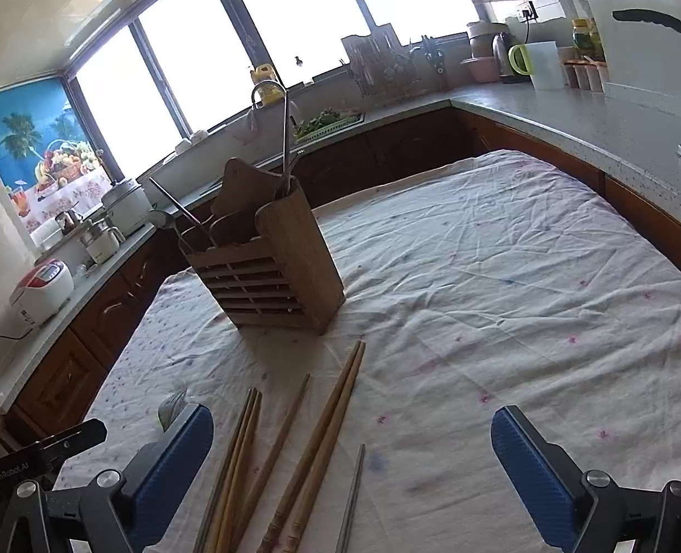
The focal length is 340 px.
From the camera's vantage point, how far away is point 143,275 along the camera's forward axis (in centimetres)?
132.8

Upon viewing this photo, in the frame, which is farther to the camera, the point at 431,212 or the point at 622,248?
the point at 431,212

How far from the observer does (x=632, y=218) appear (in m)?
0.301

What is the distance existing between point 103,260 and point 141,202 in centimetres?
48.5

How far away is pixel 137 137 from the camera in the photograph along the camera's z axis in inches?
76.79

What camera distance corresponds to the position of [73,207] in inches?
60.19

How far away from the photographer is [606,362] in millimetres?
177

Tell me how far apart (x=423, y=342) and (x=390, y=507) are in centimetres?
14.0

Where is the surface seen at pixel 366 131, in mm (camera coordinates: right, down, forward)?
(97, -556, 1220)

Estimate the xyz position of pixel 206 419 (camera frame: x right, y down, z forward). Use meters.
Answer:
(-0.046, 0.048, 0.102)

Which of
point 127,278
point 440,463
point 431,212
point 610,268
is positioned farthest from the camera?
point 127,278

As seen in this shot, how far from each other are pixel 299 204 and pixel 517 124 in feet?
1.782

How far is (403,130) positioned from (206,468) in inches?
49.27

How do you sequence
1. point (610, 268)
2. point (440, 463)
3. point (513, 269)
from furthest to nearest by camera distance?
point (513, 269)
point (610, 268)
point (440, 463)

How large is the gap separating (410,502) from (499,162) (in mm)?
525

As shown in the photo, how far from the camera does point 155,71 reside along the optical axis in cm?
169.8

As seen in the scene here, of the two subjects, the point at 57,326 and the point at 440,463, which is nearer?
the point at 440,463

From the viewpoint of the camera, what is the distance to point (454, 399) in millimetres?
216

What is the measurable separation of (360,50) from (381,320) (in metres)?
1.504

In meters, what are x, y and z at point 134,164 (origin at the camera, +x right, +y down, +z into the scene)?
(-1.483, -0.846, 2.054)

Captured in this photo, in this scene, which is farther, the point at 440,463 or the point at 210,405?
the point at 210,405

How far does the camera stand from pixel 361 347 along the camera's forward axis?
0.295 m

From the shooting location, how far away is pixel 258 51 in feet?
5.433
